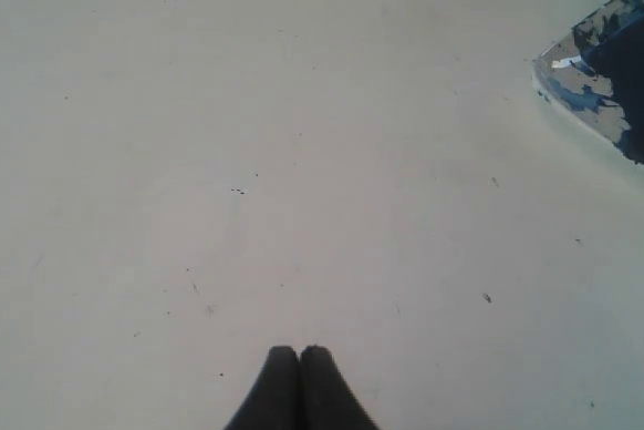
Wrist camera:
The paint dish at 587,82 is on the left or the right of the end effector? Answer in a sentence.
With respect to the fingers, the paint dish at 587,82 is located on the right.

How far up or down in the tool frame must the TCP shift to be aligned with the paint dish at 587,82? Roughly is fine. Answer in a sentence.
For the arm to point straight at the paint dish at 587,82, its up/down shift in the end effector's frame is 5 cm up.

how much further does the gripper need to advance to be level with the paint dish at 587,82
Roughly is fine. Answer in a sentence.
Along where the gripper points, the separation between its tips and the paint dish at 587,82 is 23 cm.

